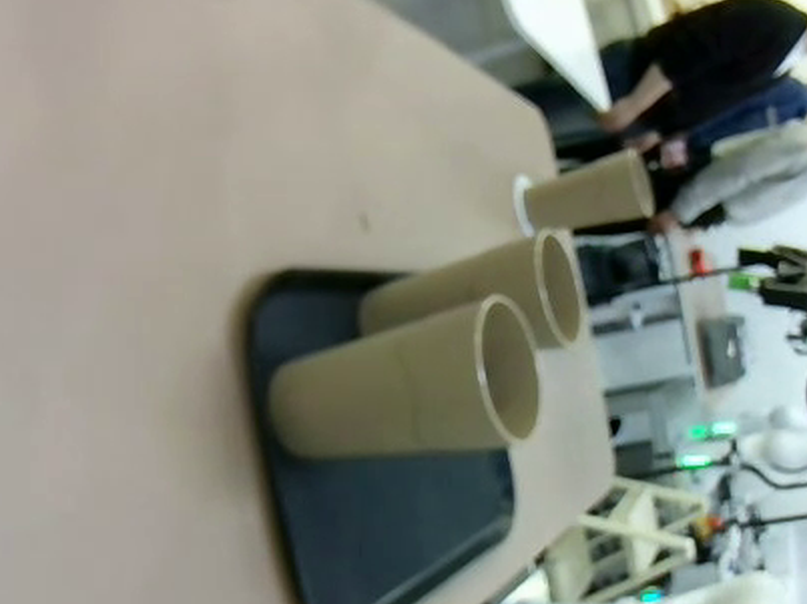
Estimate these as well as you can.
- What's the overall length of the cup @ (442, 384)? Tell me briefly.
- Looks like 0.170 m.
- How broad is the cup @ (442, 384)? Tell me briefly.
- Something like 0.073 m.
